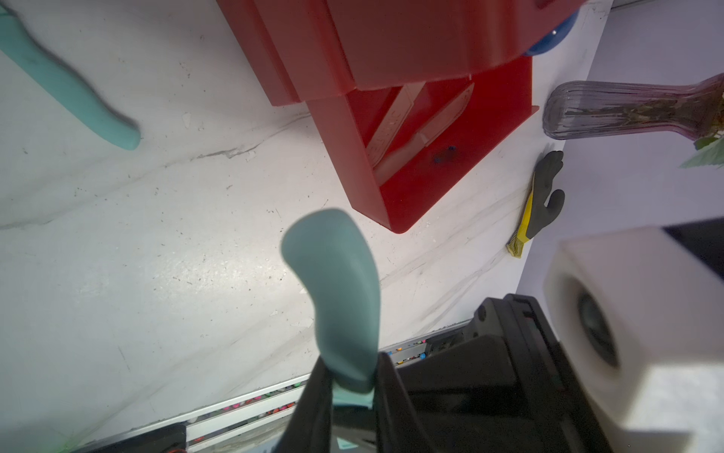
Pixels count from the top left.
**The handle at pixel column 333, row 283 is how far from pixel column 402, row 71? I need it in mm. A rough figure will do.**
73

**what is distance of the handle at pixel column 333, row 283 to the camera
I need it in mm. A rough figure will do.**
74

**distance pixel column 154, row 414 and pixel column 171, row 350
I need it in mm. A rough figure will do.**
71

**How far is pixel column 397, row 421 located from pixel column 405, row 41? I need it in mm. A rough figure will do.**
104

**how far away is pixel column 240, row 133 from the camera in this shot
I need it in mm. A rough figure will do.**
235

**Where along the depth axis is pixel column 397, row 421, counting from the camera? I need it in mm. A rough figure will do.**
64

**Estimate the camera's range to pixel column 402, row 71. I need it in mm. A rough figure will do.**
90

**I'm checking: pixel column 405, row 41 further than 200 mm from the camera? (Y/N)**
N

